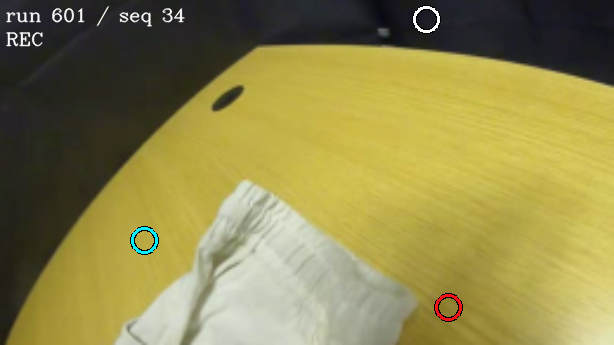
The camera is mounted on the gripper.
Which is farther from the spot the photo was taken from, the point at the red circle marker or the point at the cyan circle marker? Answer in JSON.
{"result": "point at the cyan circle marker"}

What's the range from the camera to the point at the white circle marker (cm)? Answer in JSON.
{"result_cm": 65.3}

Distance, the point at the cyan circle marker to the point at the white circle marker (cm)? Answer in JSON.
{"result_cm": 71.0}

